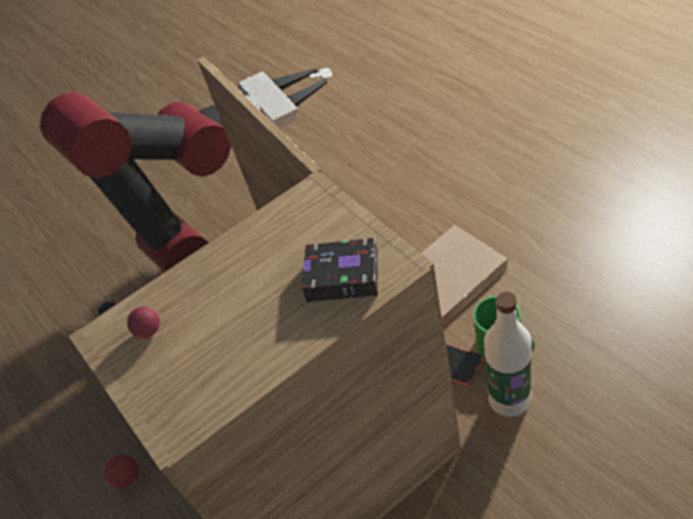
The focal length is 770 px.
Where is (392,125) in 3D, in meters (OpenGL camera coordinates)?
(0.116, 0.334, -1.921)

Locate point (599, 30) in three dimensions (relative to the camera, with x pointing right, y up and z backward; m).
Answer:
(0.665, 0.602, -2.015)

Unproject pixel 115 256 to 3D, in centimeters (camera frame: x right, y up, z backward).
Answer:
(-53.5, 0.6, -180.1)

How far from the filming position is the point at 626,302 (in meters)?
1.463

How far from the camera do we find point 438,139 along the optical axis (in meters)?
1.858

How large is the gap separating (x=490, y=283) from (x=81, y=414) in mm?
858

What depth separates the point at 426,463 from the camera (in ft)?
4.174

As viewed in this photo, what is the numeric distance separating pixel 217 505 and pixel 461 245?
32.62 inches

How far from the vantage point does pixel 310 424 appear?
0.973 meters

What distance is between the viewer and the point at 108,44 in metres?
2.401

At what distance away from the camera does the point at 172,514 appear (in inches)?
53.44

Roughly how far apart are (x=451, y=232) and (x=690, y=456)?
0.638m

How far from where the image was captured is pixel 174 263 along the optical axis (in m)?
1.548

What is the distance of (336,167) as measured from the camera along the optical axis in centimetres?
186.0

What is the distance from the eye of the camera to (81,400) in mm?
1554
